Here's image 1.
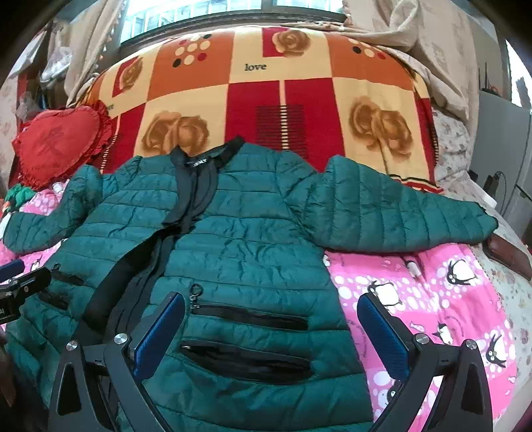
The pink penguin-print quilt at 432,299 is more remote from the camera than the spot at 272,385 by 0.104 metres.
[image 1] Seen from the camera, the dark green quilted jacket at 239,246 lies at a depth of 0.274 metres.
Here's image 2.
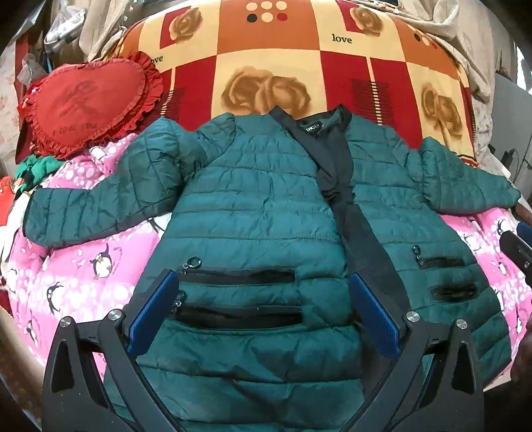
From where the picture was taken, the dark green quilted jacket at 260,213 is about 0.244 metres away.
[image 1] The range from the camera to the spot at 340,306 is 0.194 metres.
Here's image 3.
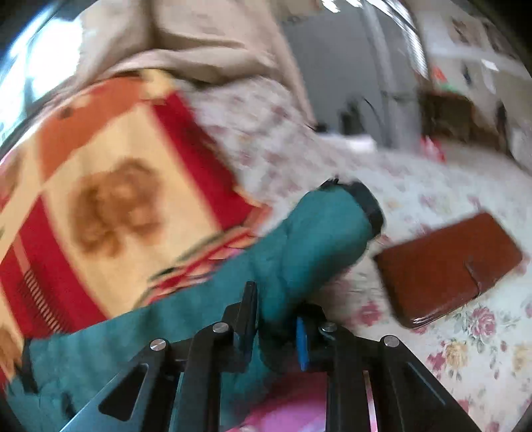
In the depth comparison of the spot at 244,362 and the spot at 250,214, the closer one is the spot at 244,362.
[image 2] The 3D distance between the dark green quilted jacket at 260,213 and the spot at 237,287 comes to 0.098 metres.
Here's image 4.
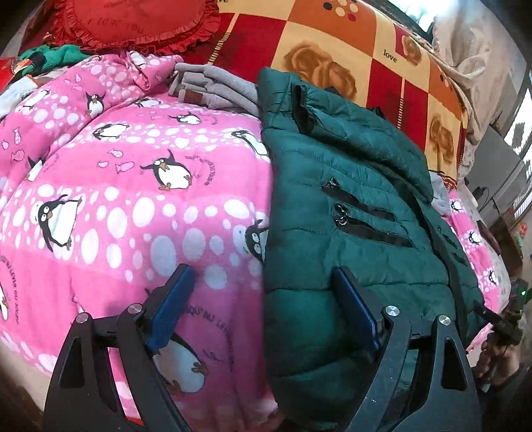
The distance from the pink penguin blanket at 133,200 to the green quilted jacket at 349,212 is 0.174 metres.
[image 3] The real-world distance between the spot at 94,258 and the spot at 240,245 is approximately 0.226 metres.
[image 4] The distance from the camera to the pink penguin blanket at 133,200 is 0.132 metres.
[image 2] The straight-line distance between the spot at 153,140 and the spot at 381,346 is 0.356 metres.
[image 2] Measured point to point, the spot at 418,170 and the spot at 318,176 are 0.223 metres apart.
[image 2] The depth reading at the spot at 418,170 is 0.314 metres.
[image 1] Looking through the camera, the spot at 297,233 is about 0.308 metres away.
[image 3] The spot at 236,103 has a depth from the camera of 0.352 metres.
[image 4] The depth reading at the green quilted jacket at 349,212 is 0.164 metres.
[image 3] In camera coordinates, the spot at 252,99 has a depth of 0.367 metres.
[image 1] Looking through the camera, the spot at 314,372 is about 0.139 metres away.
